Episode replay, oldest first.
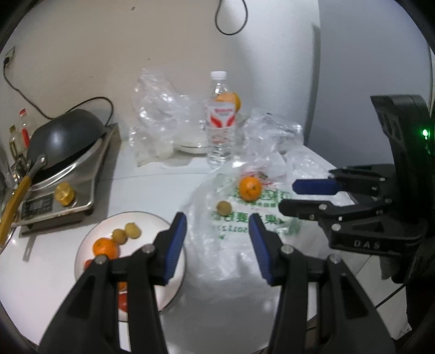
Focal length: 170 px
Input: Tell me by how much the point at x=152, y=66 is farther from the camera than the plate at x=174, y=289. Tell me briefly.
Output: Looks like 31.8 cm.
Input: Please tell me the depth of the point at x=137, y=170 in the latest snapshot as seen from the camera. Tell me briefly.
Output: Maybe 40.3 cm.
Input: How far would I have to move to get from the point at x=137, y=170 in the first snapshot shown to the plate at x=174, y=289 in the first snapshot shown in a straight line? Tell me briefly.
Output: It's about 32.6 cm.
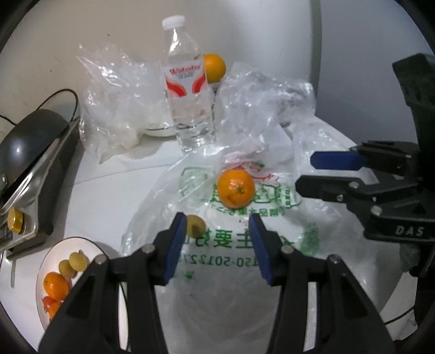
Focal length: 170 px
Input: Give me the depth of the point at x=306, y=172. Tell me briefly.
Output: Maybe 18.7 cm.
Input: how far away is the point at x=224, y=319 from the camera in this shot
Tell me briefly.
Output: It's roughly 11.0 cm from the lens.
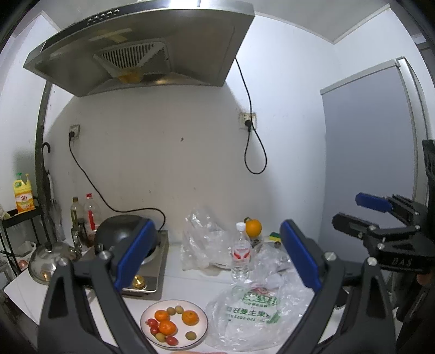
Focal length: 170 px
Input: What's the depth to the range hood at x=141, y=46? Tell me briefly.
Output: That's 44.8 cm.
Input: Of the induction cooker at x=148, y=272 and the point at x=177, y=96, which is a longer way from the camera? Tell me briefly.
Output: The point at x=177, y=96 lies farther out.
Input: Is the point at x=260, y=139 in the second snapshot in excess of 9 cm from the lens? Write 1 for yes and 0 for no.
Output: 1
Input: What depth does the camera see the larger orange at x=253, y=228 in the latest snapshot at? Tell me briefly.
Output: It's 74.5 cm away.
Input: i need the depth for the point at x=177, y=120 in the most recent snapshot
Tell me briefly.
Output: Around 77.8 cm.
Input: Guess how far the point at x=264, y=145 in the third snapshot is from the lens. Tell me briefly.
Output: Its depth is about 84.9 cm.
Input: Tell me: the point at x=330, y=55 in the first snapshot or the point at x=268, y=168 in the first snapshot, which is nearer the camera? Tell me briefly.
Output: The nearer one is the point at x=268, y=168 in the first snapshot.
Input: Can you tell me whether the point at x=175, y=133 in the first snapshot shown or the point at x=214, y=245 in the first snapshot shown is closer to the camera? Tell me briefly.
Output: The point at x=214, y=245 in the first snapshot shown is nearer.
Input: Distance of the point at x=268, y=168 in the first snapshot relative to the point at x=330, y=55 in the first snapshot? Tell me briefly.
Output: Close to 56.1 cm.
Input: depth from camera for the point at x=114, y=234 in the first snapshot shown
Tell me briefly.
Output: Close to 20.9 cm.
